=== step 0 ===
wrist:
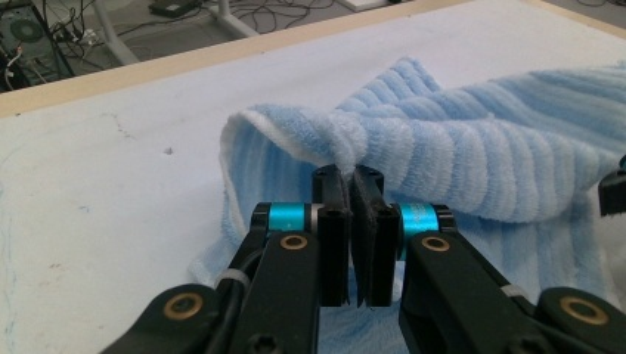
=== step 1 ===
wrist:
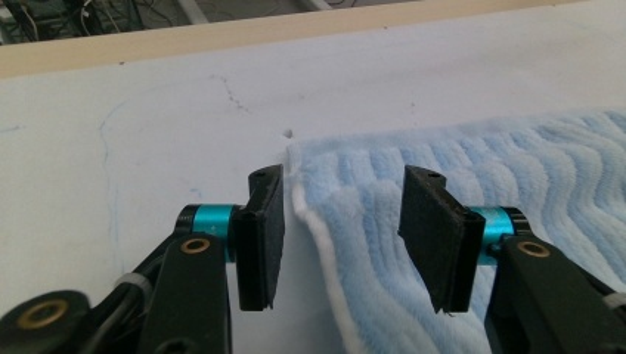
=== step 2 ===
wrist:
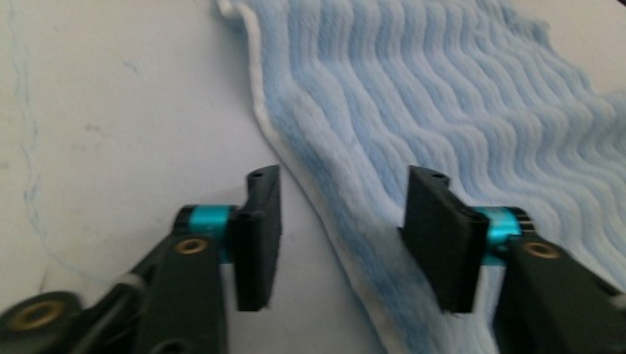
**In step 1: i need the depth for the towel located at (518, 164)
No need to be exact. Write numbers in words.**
seventeen centimetres

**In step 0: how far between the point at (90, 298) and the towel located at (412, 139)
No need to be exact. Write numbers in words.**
sixteen centimetres

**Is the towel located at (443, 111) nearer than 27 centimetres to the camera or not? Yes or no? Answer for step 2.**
yes

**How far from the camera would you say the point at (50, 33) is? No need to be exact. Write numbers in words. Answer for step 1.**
one hundred ten centimetres

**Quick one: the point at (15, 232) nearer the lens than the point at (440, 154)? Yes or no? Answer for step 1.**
yes

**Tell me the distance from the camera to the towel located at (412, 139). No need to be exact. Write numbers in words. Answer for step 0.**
fourteen centimetres

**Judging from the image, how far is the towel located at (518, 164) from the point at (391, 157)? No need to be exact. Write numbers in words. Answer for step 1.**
seven centimetres

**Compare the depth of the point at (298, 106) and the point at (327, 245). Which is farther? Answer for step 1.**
the point at (298, 106)

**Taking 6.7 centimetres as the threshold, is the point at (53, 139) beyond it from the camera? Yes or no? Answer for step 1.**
yes

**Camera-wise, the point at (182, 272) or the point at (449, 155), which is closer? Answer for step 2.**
the point at (182, 272)

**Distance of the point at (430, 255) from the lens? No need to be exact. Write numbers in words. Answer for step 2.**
eight centimetres

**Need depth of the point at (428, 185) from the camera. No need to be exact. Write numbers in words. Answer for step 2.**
nine centimetres

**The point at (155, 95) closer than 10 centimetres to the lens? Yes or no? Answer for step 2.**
no

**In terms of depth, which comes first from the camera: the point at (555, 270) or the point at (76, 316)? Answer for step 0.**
the point at (76, 316)

